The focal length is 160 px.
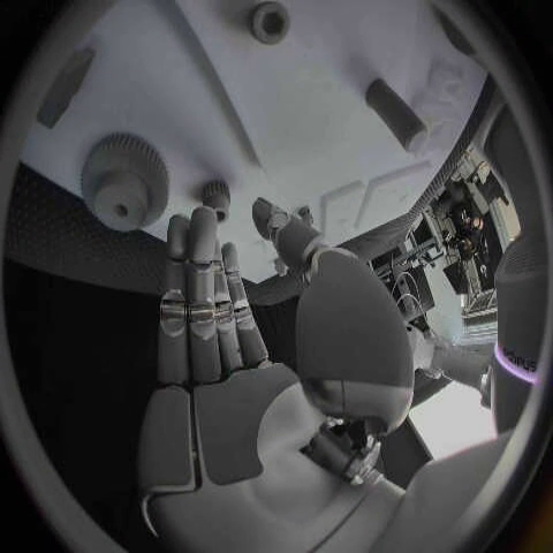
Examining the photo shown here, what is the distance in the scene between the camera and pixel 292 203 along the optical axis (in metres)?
0.154

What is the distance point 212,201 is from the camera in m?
0.098

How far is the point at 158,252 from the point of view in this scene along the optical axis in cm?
15.0

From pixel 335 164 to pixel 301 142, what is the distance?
44mm

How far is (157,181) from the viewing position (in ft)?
0.228

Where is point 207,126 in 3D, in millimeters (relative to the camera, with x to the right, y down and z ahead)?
(-37, -68, 68)

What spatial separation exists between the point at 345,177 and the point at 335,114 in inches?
2.69

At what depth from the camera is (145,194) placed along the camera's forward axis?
6.7cm

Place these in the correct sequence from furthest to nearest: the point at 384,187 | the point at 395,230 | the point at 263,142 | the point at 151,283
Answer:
1. the point at 395,230
2. the point at 151,283
3. the point at 384,187
4. the point at 263,142

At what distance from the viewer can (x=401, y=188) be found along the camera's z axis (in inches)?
6.45

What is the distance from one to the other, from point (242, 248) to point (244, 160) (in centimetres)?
11.0

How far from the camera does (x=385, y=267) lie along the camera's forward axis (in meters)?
1.007

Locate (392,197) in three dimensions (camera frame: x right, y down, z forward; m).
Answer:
(0.181, -0.095, 0.182)

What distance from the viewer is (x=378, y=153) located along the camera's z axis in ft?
0.367

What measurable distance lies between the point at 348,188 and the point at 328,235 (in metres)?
0.087

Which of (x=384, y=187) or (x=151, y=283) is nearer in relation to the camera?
(x=384, y=187)

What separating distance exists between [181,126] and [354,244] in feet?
1.228

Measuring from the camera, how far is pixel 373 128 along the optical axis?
3.42 inches

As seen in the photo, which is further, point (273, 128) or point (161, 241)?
point (161, 241)

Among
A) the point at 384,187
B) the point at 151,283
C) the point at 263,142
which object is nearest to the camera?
the point at 263,142

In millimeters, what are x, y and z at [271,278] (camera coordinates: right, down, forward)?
(-2, 4, 366)

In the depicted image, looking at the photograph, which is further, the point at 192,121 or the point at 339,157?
the point at 339,157

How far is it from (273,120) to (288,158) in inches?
1.23
